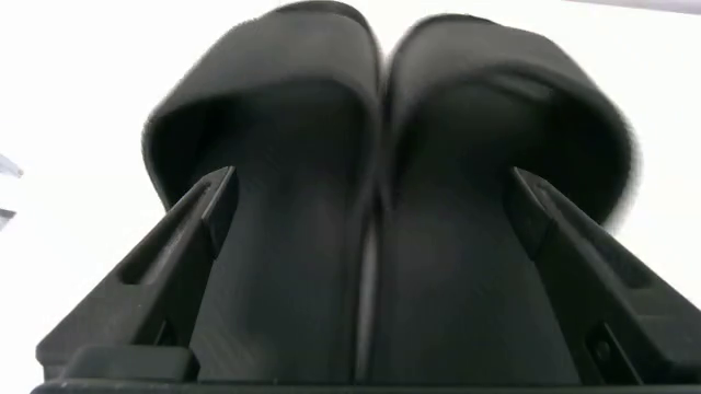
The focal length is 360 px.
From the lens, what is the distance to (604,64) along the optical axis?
23.7 centimetres

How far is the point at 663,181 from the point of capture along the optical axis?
199 millimetres

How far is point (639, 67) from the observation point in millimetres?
233

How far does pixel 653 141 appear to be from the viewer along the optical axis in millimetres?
210

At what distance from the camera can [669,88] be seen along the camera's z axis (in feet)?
0.737

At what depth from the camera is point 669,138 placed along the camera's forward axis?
210mm
